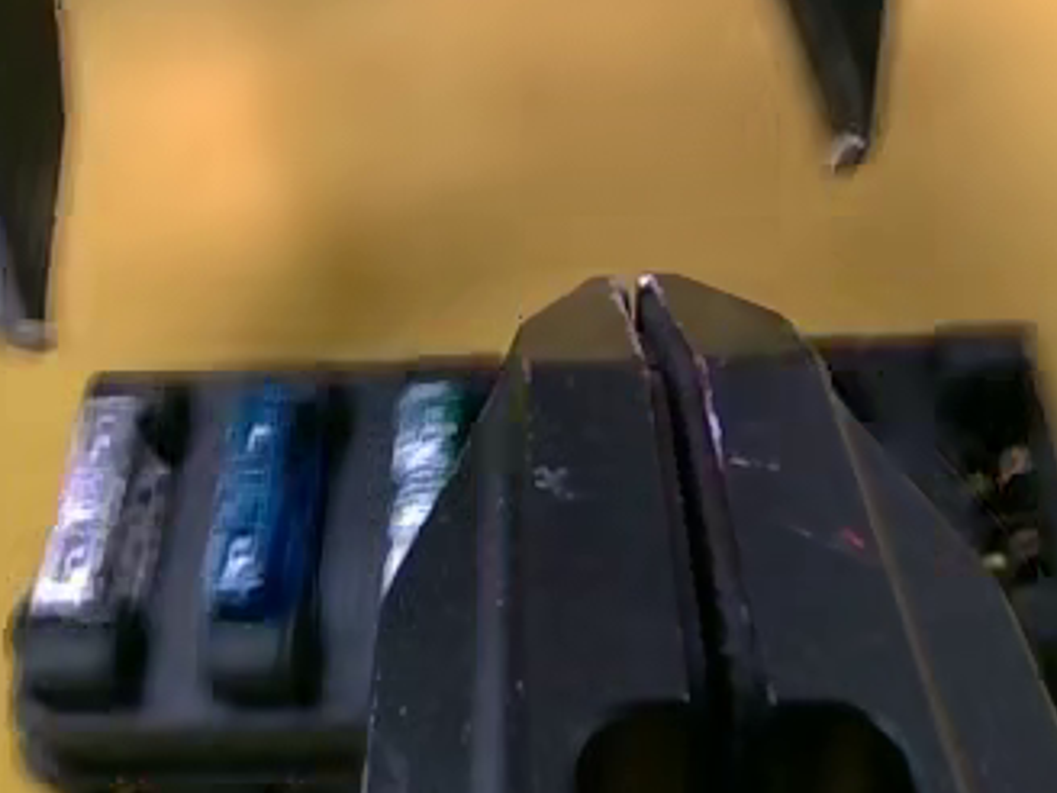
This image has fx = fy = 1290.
**Question:** What's the overall length of the blue fuse at (269, 498)?
**Answer:** My estimate is 1.2 inches.

**Question:** I'm curious how wide the blue fuse at (269, 498) is.
**Answer:** 0.4 inches

